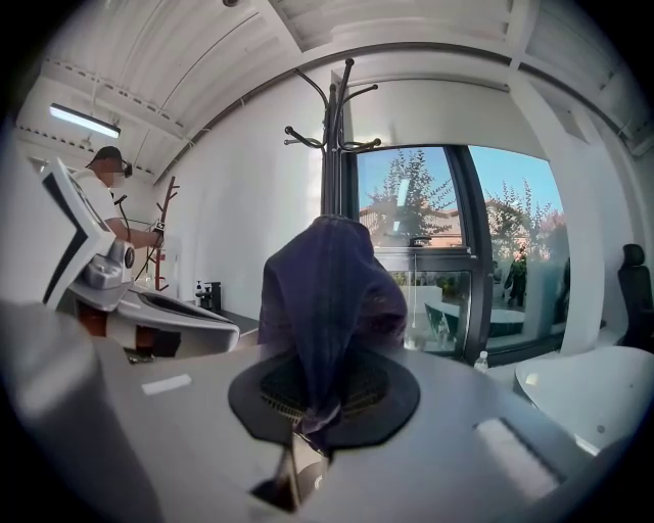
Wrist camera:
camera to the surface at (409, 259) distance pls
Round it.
30 in
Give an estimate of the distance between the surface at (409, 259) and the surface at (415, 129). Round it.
31 in
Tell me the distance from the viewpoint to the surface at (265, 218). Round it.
29 in
